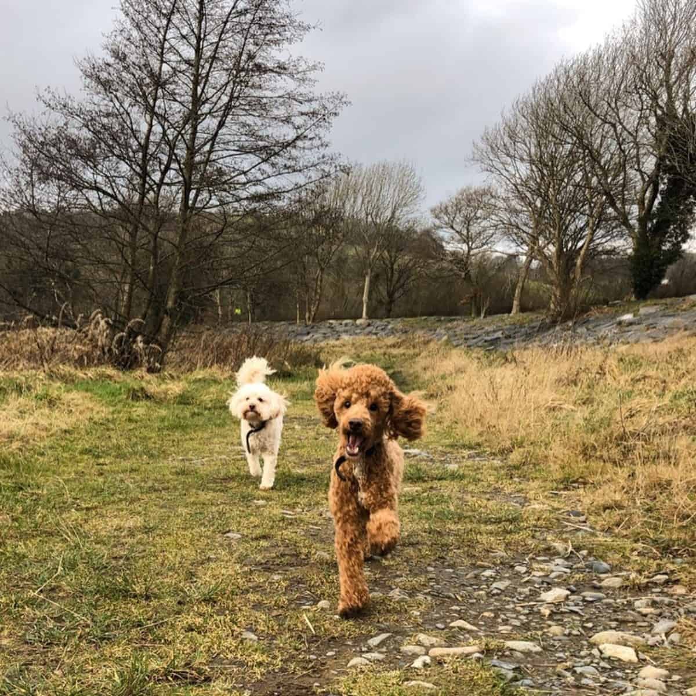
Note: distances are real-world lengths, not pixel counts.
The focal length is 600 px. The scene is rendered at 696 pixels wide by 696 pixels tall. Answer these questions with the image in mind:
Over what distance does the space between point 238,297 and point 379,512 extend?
19.6 meters

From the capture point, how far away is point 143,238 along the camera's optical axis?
50.6 ft

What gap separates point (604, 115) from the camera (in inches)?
911

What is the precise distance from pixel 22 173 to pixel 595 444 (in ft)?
42.5

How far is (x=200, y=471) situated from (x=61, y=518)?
6.54 ft

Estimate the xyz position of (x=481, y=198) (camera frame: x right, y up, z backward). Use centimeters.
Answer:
(786, 878, -3519)

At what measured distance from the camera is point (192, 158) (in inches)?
560

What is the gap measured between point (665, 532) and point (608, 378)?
224 inches

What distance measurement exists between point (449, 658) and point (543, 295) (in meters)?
42.2

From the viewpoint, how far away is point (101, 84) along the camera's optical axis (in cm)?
1309

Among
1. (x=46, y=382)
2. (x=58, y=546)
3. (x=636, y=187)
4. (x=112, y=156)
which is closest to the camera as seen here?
(x=58, y=546)

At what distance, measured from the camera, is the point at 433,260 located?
42.4 m

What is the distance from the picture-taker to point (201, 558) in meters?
3.92

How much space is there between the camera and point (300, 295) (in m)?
40.0

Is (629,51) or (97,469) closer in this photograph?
(97,469)

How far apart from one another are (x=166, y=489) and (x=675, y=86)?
21727mm

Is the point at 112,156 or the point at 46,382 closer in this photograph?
the point at 46,382

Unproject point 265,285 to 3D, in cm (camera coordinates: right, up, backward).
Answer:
(-240, 181, -1741)

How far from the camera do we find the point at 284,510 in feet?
17.2

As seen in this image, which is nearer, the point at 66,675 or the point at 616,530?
the point at 66,675

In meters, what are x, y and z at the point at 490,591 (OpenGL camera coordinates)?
(0.85, -1.46, -3.57)

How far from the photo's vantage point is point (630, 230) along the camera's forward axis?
26516 millimetres

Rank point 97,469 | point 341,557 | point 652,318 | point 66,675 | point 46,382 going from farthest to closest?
point 652,318, point 46,382, point 97,469, point 341,557, point 66,675
